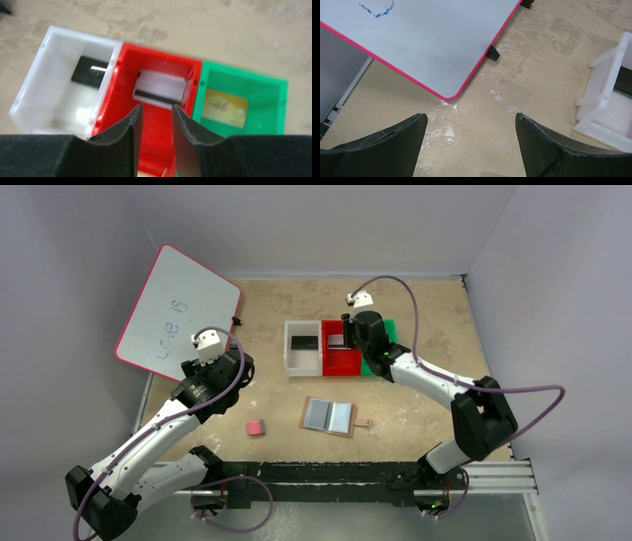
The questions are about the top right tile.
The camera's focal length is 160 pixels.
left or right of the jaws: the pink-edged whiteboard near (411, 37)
left
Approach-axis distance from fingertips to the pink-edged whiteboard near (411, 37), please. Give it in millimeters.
140 millimeters
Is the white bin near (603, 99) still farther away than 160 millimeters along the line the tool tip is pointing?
no
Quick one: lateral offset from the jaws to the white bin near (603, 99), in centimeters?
right: 20.0 centimeters
